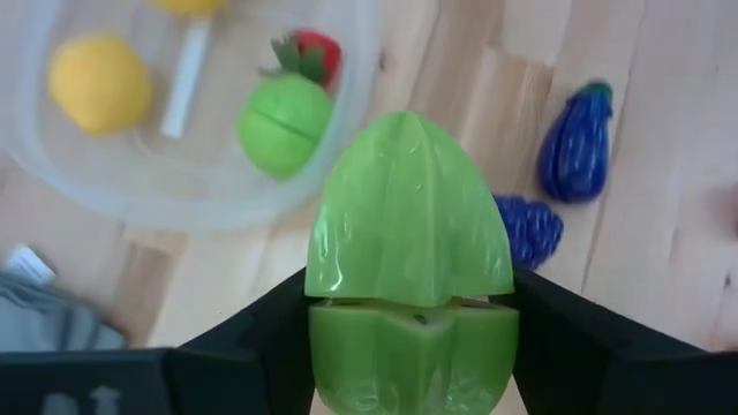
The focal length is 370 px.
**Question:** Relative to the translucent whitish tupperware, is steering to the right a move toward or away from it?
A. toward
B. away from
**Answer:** B

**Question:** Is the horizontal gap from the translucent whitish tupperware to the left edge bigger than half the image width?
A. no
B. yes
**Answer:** A

